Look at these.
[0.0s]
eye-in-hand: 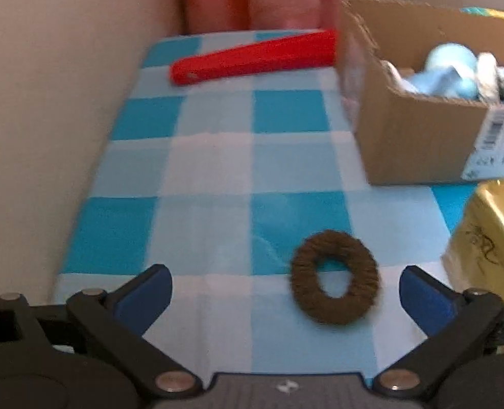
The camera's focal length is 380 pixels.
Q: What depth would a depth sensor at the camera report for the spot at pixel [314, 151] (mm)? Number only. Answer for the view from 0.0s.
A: 246
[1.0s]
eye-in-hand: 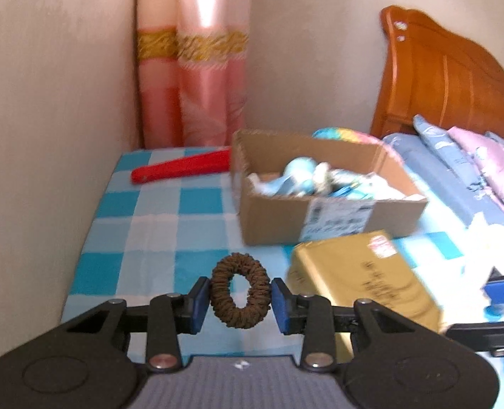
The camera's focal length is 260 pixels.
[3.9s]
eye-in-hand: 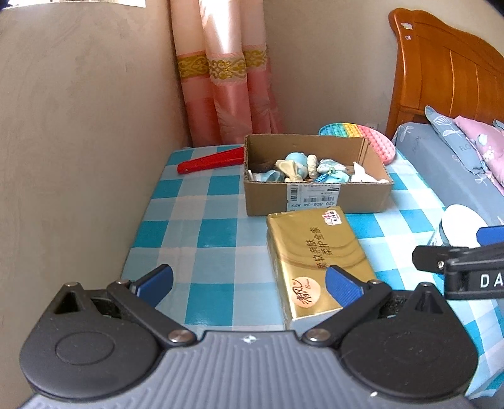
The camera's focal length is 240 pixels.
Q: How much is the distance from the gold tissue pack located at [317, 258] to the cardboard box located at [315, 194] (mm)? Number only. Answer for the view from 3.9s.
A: 121
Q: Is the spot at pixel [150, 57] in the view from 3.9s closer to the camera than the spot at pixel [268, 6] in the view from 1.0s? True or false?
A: true
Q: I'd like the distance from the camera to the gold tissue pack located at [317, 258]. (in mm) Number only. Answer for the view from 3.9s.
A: 224
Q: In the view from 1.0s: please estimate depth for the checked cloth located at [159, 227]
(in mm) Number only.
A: 283
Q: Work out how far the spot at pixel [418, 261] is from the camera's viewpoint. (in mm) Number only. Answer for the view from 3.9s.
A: 131
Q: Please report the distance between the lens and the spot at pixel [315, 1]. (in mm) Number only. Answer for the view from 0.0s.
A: 416
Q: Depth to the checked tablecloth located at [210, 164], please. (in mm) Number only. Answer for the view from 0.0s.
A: 243
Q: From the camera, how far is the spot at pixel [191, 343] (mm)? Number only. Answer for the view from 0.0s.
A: 164
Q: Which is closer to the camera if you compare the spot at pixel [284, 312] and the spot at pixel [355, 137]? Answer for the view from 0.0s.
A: spot at pixel [284, 312]
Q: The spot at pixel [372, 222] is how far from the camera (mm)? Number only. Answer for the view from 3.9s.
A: 332
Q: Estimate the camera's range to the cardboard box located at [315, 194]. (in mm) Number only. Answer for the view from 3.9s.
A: 319
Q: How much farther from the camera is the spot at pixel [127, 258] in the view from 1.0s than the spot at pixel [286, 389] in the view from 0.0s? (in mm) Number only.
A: 182
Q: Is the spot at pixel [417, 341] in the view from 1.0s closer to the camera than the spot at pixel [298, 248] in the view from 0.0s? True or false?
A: true
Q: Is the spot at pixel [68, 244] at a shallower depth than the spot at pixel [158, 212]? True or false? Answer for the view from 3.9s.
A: true
